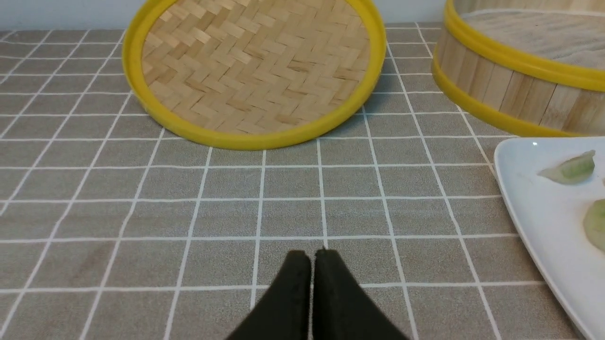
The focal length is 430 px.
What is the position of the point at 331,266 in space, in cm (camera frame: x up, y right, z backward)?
(-2.2, 0.7, -10.3)

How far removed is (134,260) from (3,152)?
18.4 centimetres

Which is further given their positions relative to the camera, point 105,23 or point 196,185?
point 105,23

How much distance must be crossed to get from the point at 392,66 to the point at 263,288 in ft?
1.050

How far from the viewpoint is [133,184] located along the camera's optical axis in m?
0.338

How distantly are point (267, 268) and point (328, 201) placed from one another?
0.075m

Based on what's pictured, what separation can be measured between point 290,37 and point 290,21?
24 millimetres

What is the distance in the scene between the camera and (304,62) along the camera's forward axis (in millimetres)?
443

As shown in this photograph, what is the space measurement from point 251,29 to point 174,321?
33.1 cm

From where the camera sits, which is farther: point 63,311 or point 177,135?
point 177,135

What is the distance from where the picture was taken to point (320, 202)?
32.6cm

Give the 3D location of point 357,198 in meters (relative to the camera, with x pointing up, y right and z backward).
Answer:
(-0.018, 0.041, -0.329)

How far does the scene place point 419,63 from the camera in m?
0.491

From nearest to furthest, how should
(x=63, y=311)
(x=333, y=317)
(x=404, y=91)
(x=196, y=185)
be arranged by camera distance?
(x=333, y=317) → (x=63, y=311) → (x=196, y=185) → (x=404, y=91)

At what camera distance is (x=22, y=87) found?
1.473 feet

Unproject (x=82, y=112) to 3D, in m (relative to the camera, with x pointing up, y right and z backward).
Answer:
(0.061, -0.214, -0.413)

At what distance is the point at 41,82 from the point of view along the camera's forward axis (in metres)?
0.456

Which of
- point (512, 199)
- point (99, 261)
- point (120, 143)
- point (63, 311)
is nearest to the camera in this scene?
point (63, 311)

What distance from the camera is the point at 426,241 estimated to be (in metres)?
0.298

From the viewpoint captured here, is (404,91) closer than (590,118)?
No

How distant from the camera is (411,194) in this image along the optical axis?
0.333 m

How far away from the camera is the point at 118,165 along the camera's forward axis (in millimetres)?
356

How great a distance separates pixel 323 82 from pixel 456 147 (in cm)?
14.1
